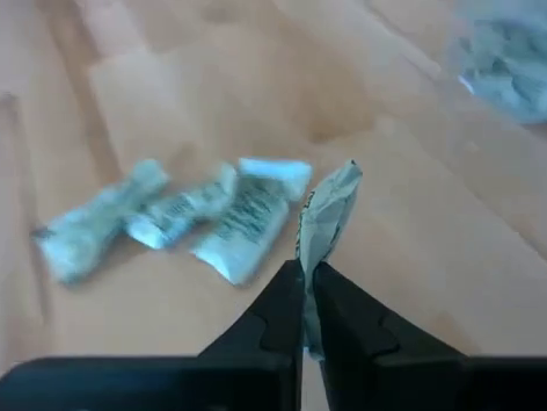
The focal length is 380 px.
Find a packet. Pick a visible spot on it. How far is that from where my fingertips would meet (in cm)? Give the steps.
Where the fingertips would meet: at (308, 278), depth ≈ 11.0 cm
Packet: at (75, 238), depth ≈ 15.8 cm
Ahead = object depth − fingertip depth = 15.8 − 11.0 = 4.8 cm
Right of the fingertips ≈ -9.4 cm
Down from the fingertips ≈ -0.8 cm
Straight-line distance = √(ahead² + right² + down²) = √(4.8² + (-9.4)² + (-0.8)²) = 10.6 cm
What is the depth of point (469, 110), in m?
0.185
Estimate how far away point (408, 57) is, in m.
0.212
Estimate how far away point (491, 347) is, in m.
0.124
